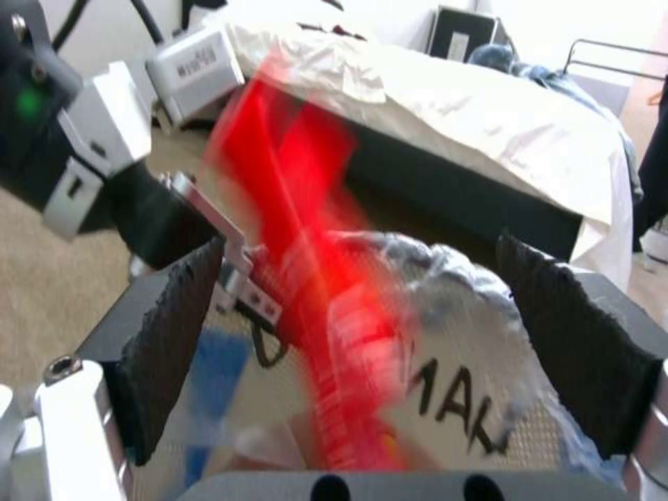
pixel column 179, row 193 distance to camera (cm): 17
pixel column 475, row 387 to pixel column 508, row 213 dist (cm): 103
straight-line distance pixel column 385, row 153 to pixel column 319, row 46 (cm): 41
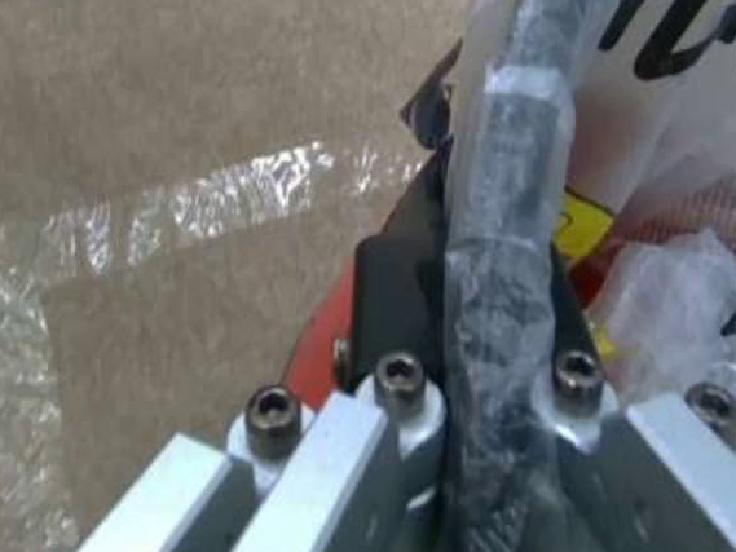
pixel column 5, row 490 distance to camera (cm): 39
pixel column 621, row 166 to pixel column 40, row 517 dist (cm): 36
straight-line distance pixel column 88, row 232 to pixel column 5, row 490 (cm): 14
